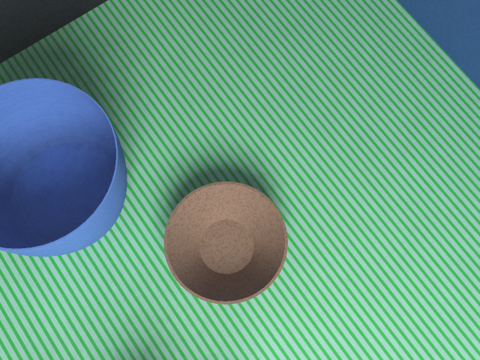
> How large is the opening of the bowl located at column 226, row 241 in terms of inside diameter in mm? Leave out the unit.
160
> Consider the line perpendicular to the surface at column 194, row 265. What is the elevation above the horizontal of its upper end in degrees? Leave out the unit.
44
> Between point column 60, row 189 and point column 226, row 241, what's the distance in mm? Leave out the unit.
257
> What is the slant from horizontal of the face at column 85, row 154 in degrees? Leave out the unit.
0
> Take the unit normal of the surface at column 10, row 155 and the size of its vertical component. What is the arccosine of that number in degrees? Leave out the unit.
76
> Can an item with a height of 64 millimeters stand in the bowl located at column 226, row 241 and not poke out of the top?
nope
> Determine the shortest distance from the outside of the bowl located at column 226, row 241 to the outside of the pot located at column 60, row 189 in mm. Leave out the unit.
65
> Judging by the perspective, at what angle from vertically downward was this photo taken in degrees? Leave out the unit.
17
